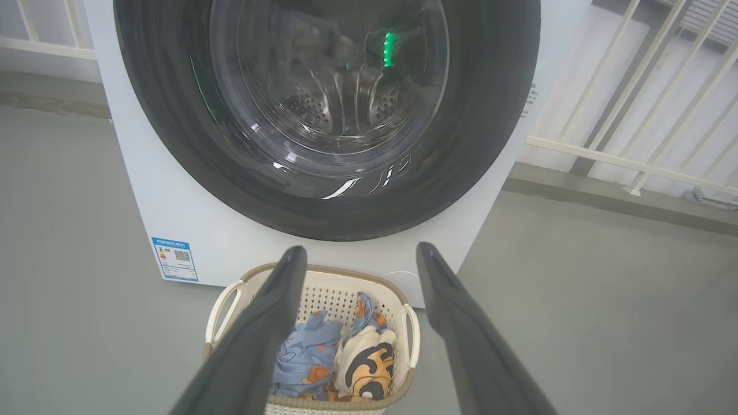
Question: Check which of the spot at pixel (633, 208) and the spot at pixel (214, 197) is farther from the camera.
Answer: the spot at pixel (633, 208)

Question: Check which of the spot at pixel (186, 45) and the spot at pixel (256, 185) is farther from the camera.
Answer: the spot at pixel (256, 185)

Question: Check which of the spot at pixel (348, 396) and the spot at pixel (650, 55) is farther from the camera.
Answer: the spot at pixel (650, 55)

